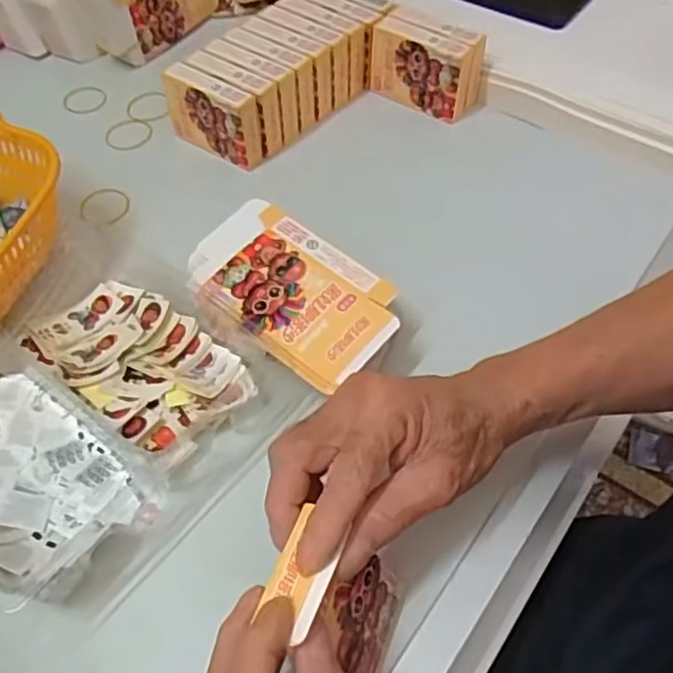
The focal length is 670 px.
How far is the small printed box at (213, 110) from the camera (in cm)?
58.6
